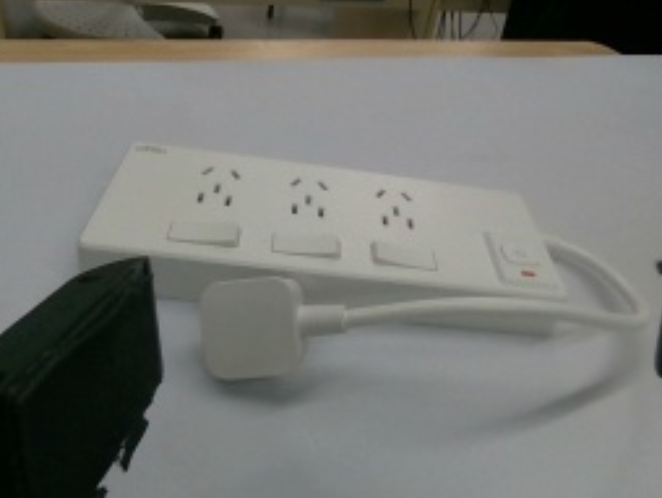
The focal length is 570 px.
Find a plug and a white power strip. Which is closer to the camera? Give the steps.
Plug: at (259, 322), depth ~ 20.5 cm
White power strip: at (381, 238), depth ~ 26.5 cm
Comparison: 20.5 < 26.5
Answer: plug
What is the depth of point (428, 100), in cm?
46.1
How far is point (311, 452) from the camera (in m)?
0.200
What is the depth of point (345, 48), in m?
0.575
